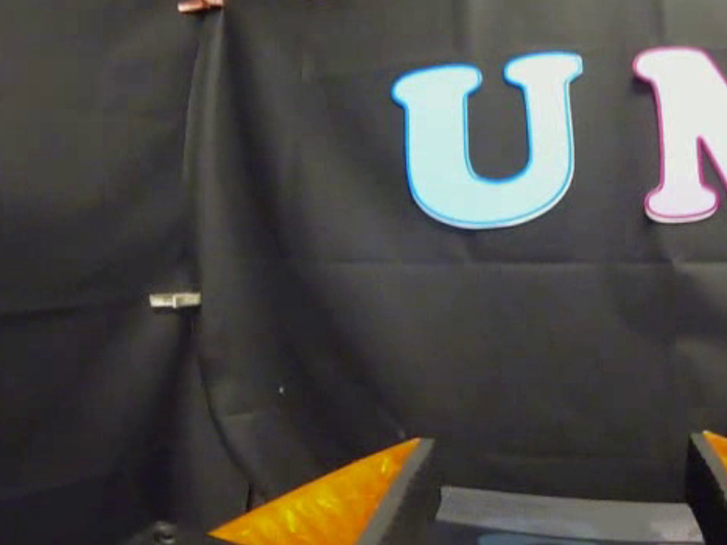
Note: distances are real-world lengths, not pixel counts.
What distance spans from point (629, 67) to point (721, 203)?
0.29 meters

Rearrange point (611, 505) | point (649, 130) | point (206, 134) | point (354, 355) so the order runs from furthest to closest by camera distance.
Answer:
point (206, 134) → point (354, 355) → point (649, 130) → point (611, 505)

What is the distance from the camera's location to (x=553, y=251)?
0.75 meters

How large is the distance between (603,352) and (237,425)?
29.55 inches

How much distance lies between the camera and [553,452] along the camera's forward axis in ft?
2.51

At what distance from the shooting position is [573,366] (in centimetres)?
74.3

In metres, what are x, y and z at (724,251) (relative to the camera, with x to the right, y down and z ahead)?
(0.532, -0.032, 0.622)

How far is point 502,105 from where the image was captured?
76.7 cm

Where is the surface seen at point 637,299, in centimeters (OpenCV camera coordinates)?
(41.0, 5.2, 69.2)

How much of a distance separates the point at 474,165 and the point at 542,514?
0.60 m

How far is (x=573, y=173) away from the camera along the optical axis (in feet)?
2.38

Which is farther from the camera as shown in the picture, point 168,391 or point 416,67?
point 168,391

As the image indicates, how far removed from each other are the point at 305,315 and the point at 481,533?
59.5 cm

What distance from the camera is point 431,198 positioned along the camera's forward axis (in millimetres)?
833

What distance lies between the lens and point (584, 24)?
27.16 inches

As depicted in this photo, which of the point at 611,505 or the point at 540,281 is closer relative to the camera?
the point at 611,505

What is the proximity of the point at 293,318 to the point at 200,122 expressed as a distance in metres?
0.51

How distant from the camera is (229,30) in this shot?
1.03 m

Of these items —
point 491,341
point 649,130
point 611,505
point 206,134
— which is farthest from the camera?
point 206,134

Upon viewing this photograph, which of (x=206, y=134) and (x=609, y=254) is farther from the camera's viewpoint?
(x=206, y=134)

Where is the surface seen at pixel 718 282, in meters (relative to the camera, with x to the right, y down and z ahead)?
(0.523, 0.024, 0.628)

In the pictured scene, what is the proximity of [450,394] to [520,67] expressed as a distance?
2.098ft

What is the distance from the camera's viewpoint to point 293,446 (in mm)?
1022
